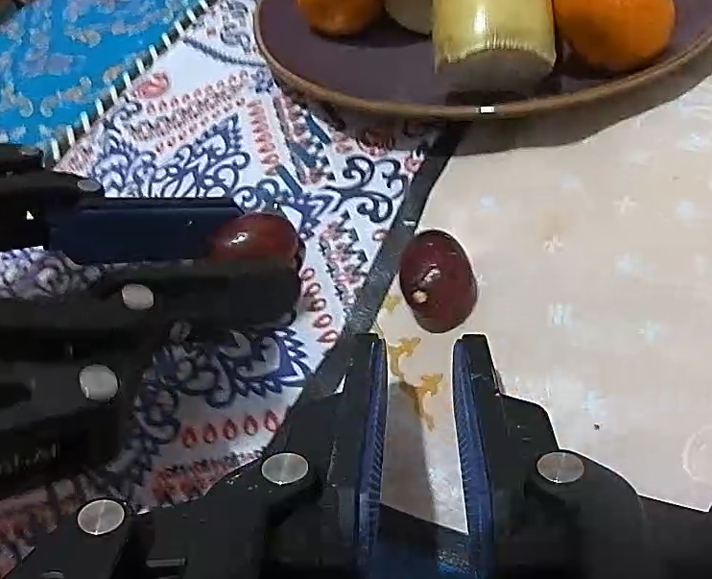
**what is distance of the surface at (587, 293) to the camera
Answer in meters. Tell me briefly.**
0.138 m from the camera.

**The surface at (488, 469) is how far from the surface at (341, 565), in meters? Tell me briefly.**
roughly 0.025 m

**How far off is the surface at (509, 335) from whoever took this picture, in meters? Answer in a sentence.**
It's roughly 0.140 m from the lens.

